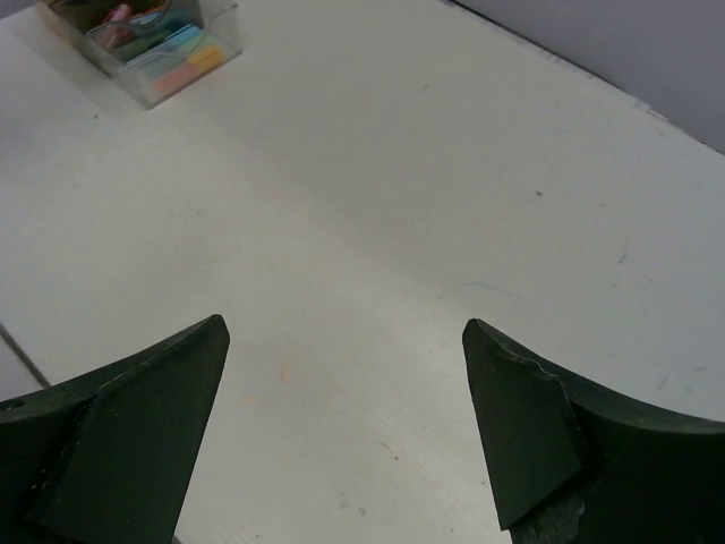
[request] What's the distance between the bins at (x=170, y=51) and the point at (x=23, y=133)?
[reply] 19.7 centimetres
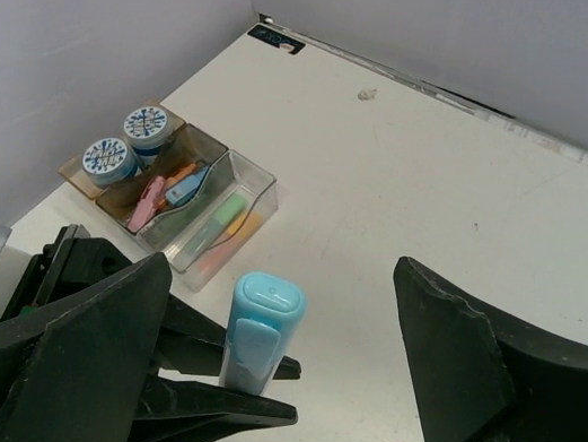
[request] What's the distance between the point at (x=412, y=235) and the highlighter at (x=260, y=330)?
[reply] 44.0 centimetres
